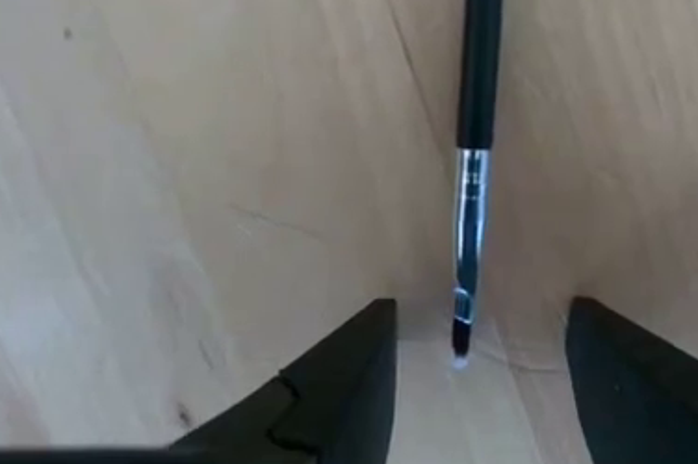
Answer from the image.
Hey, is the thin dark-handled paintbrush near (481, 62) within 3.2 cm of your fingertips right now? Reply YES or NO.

NO.

